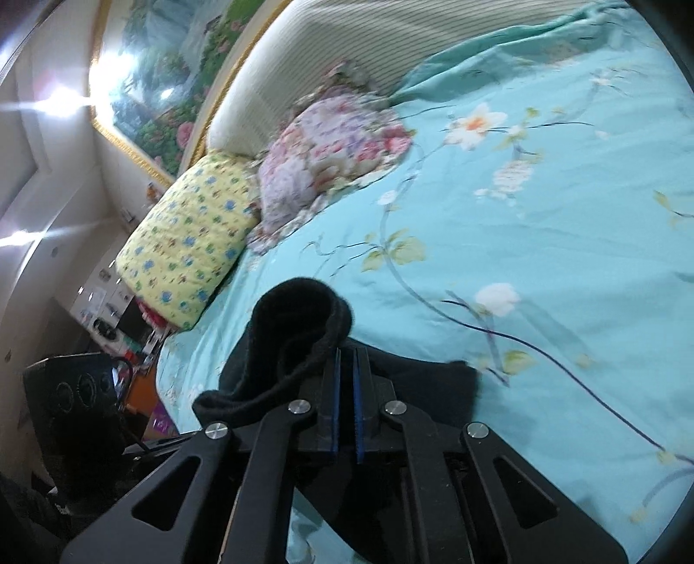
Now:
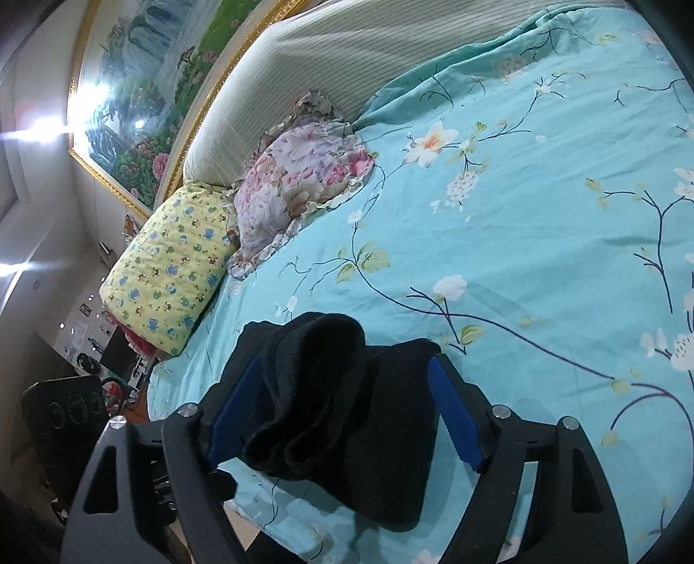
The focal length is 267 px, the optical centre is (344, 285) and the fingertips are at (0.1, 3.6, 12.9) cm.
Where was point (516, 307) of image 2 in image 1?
[574, 339]
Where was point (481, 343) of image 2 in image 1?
[527, 376]
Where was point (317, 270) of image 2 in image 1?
[341, 254]
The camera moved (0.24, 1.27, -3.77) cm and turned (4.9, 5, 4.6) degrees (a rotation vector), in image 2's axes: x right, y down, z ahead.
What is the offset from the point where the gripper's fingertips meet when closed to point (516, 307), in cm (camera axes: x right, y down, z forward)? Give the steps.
Same point in image 1: (574, 339)
Lens distortion: too large to triangulate
Estimated depth ≈ 13.7 cm
Right of the camera ≈ 10.4 cm
Down from the camera ≈ 1.3 cm
From the fingertips = (right, down, depth) − fingertips = (10.4, 1.3, 13.7) − (0.1, 3.6, 12.9) = (10.3, -2.3, 0.8) cm
Would the fingertips close on that exact spot? no
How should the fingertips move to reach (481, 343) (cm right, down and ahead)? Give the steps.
Same point in image 1: (527, 376)
Lens distortion: too large to triangulate
Estimated depth ≈ 14.8 cm
Right of the camera ≈ 8.5 cm
Down from the camera ≈ 3.6 cm
From the fingertips = (right, down, depth) − fingertips = (8.5, 3.6, 14.8) − (0.1, 3.6, 12.9) = (8.4, 0.0, 1.9) cm
Would the fingertips close on that exact spot? no
